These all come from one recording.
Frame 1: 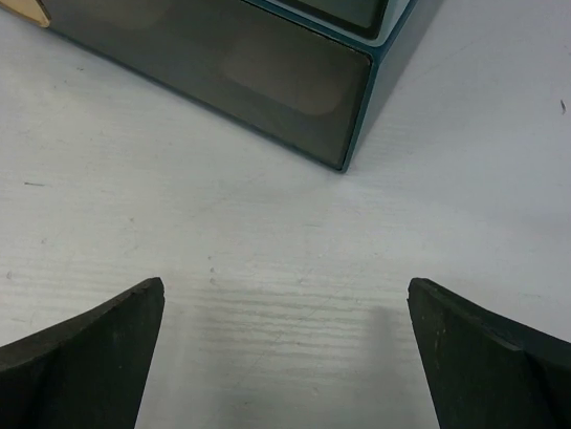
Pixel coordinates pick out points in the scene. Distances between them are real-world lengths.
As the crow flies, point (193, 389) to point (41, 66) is 0.187 meters.
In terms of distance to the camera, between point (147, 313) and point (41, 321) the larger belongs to point (41, 321).
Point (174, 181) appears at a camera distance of 0.199 meters.
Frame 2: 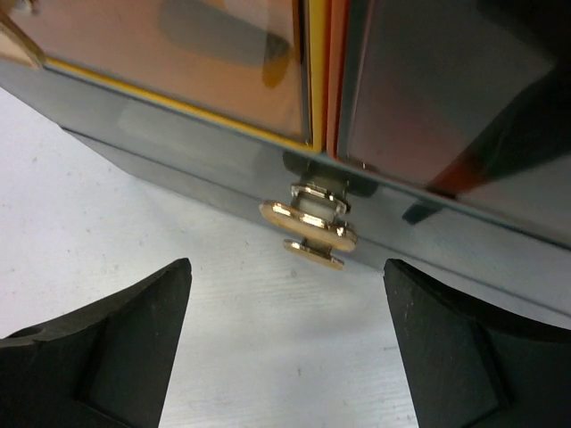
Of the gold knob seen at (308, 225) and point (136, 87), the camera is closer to point (136, 87).
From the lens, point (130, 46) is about 0.085 meters away.
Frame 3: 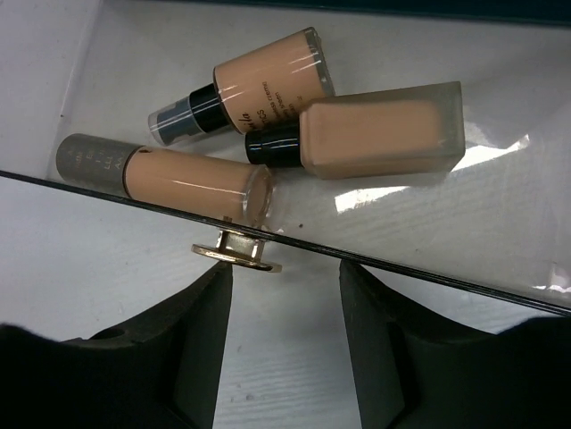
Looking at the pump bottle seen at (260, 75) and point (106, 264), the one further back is point (106, 264).
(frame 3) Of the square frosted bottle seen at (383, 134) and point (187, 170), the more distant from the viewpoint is point (187, 170).
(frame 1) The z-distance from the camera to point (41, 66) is 0.223 meters.
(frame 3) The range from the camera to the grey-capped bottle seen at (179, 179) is 0.172 meters.
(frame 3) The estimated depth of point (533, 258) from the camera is 0.161 meters.
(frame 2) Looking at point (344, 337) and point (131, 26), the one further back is point (344, 337).
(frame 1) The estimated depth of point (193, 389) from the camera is 0.164 meters.
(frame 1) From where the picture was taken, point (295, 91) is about 0.162 meters away.
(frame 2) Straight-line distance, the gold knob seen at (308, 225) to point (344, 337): 0.142 meters.
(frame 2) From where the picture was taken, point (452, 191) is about 0.090 meters away.
